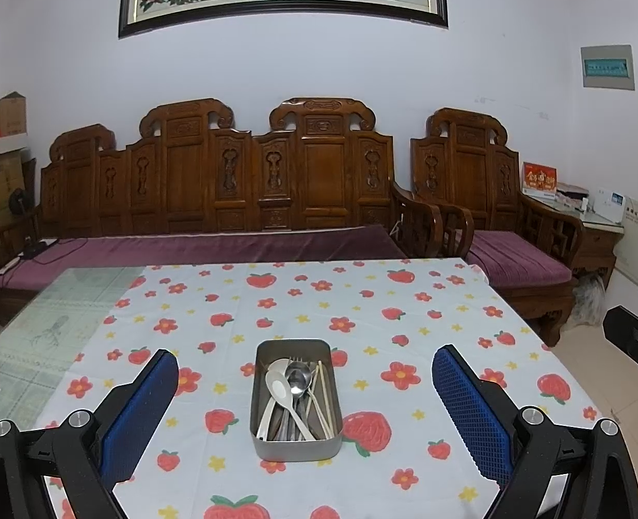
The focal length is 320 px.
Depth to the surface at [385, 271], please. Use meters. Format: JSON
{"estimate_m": 0.90}
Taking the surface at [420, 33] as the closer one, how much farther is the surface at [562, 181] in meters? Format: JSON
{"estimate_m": 0.25}
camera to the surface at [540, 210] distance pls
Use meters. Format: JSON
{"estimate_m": 1.37}
